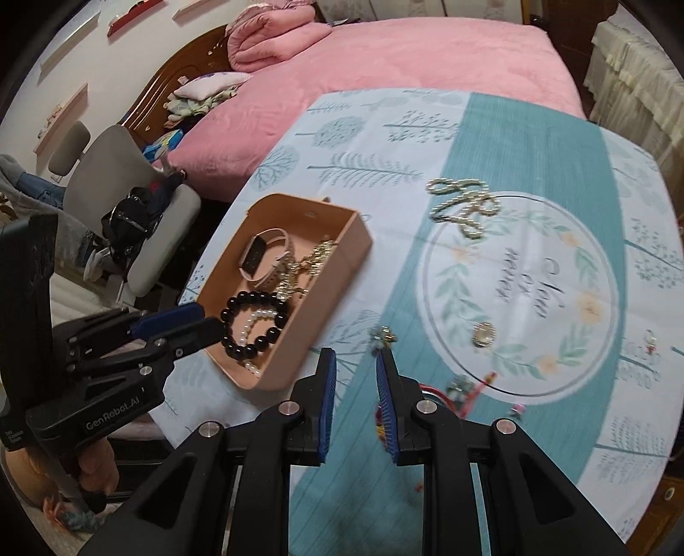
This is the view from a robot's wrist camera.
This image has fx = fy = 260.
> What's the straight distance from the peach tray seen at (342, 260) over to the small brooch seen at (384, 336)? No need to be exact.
0.07m
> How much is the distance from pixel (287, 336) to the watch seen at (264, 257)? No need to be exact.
0.13m
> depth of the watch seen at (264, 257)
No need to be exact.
0.29m
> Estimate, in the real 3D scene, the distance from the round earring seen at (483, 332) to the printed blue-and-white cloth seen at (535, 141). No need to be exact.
0.27m
